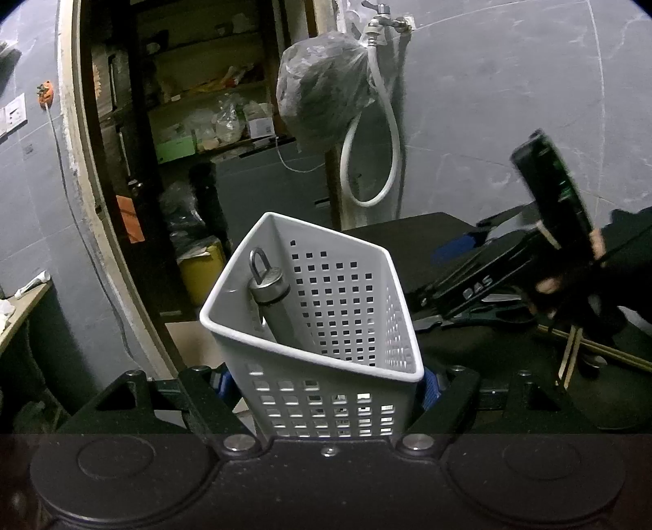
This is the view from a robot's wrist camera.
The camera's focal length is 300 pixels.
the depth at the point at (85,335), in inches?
28.9
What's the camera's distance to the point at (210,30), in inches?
53.3
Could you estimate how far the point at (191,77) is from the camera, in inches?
58.4
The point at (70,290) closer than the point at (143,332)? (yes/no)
yes
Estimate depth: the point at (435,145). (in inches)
24.7
